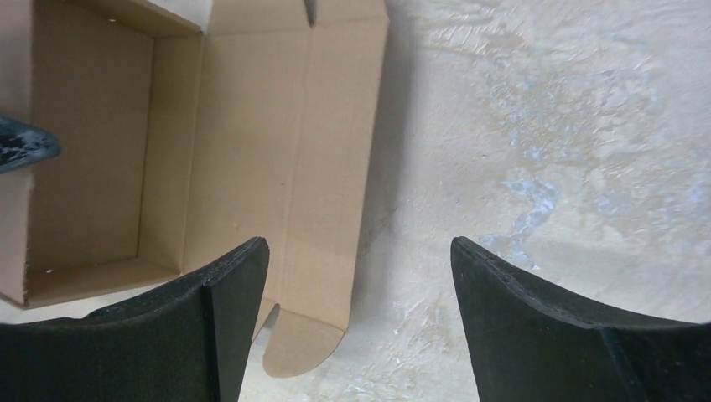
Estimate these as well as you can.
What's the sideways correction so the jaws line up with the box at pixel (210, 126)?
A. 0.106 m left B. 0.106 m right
A
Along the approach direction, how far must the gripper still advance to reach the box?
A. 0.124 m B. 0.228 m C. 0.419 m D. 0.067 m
A
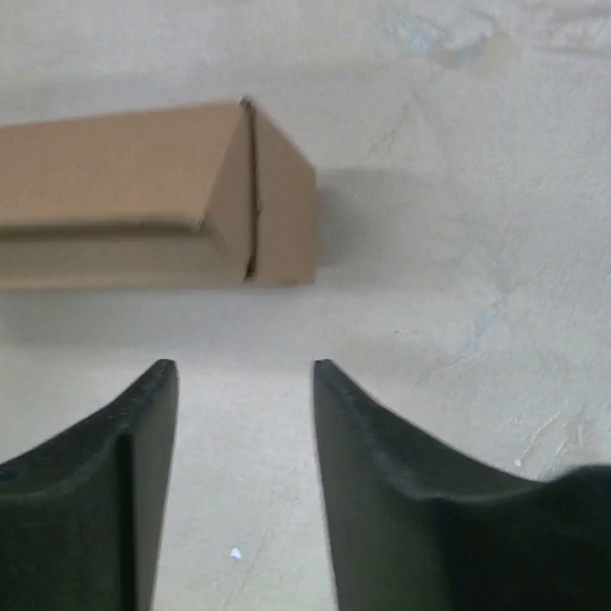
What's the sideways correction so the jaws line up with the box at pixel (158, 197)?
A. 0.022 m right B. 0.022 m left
B
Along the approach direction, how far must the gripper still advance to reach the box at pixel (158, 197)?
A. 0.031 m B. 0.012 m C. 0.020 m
A
